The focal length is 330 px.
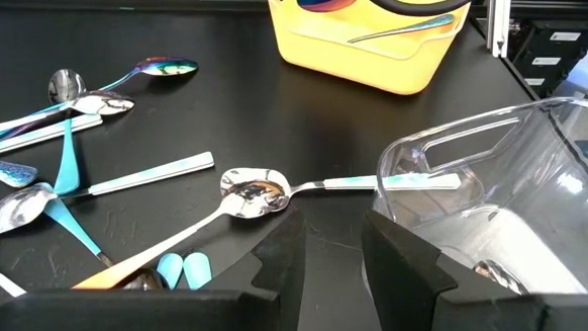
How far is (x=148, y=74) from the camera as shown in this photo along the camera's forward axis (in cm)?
37.4

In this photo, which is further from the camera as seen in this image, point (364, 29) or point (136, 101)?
point (364, 29)

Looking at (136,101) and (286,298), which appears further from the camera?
(136,101)

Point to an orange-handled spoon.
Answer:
(161, 248)

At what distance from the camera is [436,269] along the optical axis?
0.07m

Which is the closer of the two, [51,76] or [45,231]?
[45,231]

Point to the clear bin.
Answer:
(451, 154)

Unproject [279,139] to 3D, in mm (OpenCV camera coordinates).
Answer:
(-14, -25, 314)

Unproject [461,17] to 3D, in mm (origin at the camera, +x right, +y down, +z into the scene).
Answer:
(173, -153, 332)

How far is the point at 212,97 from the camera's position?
13.83 inches

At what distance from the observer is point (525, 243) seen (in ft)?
0.81

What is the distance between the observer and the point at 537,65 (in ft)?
1.80

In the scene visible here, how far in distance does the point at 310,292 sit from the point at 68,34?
440mm

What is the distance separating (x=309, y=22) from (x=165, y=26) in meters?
0.19

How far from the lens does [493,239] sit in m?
0.25

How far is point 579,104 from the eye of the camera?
193mm

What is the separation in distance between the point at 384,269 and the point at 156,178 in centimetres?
24.1

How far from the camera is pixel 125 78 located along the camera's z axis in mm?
348

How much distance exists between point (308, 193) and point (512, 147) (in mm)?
152
